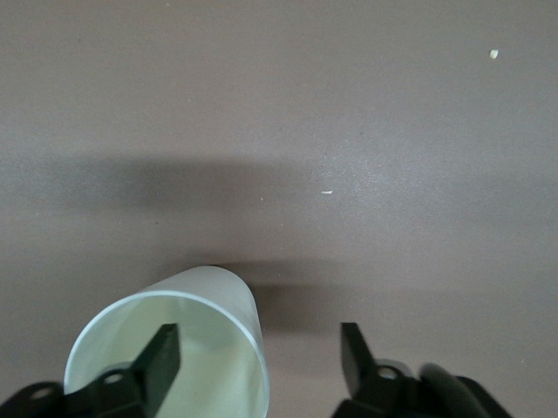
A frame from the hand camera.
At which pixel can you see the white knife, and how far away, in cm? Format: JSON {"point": null, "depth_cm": null}
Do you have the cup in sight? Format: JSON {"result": true}
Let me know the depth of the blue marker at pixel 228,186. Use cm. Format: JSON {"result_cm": null}
